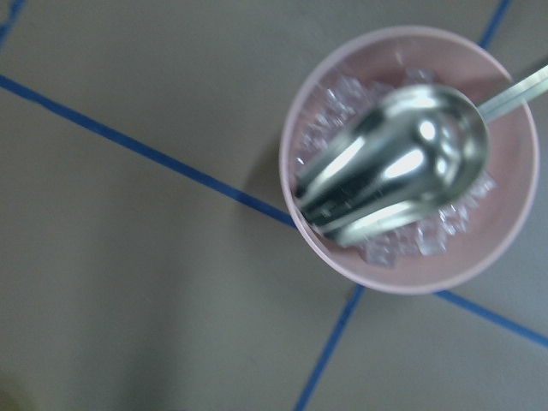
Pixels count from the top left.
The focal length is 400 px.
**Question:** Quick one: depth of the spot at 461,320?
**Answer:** The spot at 461,320 sits about 0.404 metres away.

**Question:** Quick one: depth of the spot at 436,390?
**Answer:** The spot at 436,390 sits about 0.404 metres away.

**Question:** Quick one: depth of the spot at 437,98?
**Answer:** The spot at 437,98 sits about 0.297 metres away.

